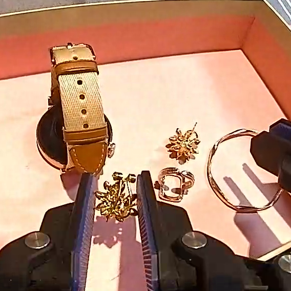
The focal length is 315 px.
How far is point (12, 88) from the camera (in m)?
0.187
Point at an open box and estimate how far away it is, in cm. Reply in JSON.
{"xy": [113, 7], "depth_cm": 17.4}
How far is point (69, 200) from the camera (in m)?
0.149
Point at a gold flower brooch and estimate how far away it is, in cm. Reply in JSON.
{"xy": [116, 197], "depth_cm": 12.5}
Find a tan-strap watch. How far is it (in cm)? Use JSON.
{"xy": [77, 109], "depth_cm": 12.3}
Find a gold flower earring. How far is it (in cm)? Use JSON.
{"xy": [182, 145], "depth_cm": 16.8}
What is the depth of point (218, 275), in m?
0.064
